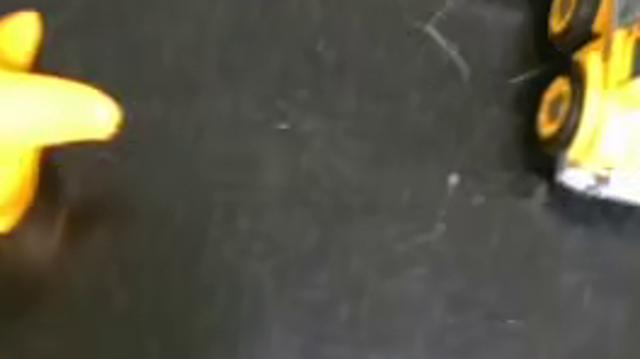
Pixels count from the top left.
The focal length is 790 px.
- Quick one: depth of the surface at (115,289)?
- It's 25 cm away.
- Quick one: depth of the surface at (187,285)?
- It's 25 cm away.
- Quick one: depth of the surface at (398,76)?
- It's 29 cm away.
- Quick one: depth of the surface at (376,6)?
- It's 30 cm away.
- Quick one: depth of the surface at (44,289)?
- It's 25 cm away.
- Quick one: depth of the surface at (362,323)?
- It's 26 cm away.
